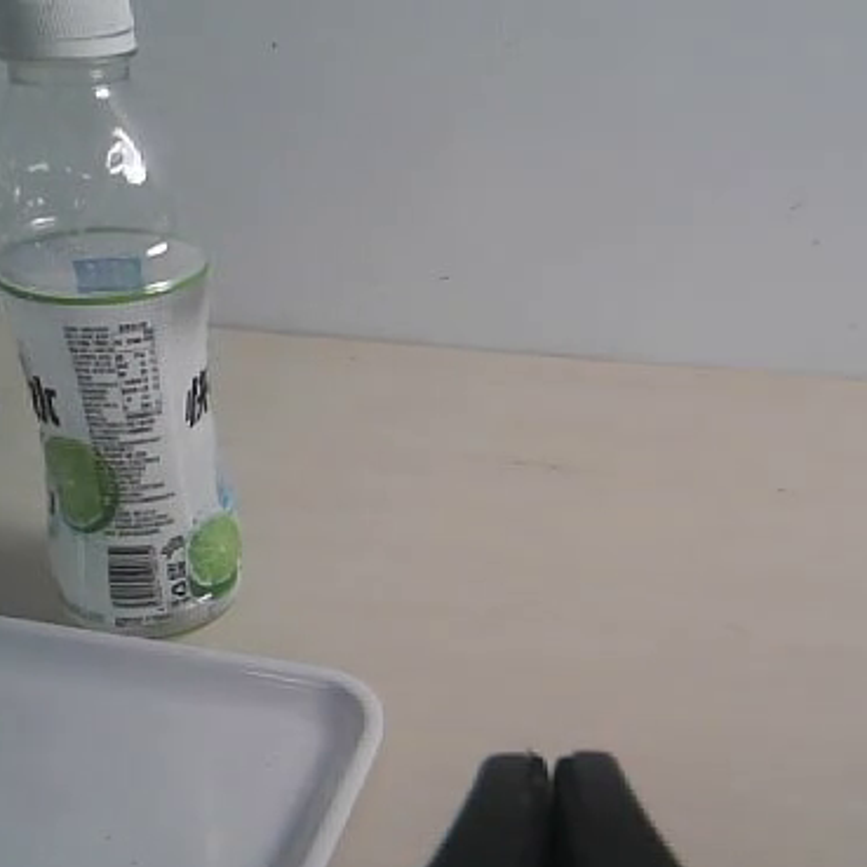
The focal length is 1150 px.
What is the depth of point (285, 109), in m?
0.656
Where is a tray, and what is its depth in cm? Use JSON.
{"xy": [24, 825], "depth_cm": 36.8}
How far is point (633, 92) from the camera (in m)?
0.626
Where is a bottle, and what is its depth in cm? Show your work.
Pixel: (106, 424)
Edge pixels: (12, 333), (207, 291)
Size in pixels = √((207 − 12)² + (333 − 291)²) = 199 px
Real size ≈ 6.5 cm
Depth = focal length × real size ÷ size in pixels = 1150 × 6.5 ÷ 199 = 37.6 cm
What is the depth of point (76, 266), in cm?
37.3
